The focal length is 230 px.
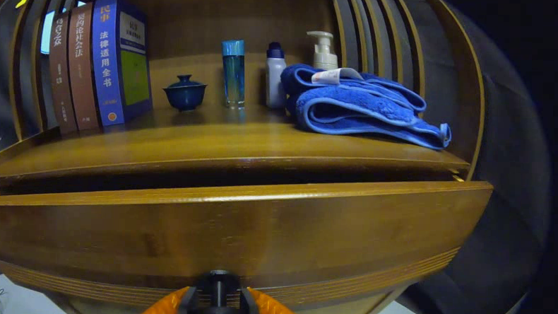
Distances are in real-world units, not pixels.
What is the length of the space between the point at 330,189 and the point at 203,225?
0.222 ft

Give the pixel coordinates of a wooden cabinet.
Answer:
(159, 6)

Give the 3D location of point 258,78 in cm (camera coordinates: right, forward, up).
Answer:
(-3.4, 47.9, 19.6)

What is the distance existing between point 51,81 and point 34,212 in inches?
12.58

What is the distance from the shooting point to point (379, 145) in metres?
0.202

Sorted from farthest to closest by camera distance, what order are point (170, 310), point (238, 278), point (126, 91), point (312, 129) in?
1. point (126, 91)
2. point (312, 129)
3. point (238, 278)
4. point (170, 310)

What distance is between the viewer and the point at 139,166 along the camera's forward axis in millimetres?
122

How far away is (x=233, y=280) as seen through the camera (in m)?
0.117

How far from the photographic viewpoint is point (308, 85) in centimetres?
23.2

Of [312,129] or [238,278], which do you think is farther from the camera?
[312,129]

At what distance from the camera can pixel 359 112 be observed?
0.219 metres

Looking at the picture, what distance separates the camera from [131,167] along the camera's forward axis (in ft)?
0.396

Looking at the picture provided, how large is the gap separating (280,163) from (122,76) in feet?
1.035

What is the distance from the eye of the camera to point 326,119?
0.224 metres

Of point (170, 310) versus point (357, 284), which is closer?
point (170, 310)

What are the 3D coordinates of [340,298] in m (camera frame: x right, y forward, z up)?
(0.051, 0.131, -0.108)

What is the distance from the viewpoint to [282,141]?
0.179m

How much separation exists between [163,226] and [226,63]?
0.351 metres
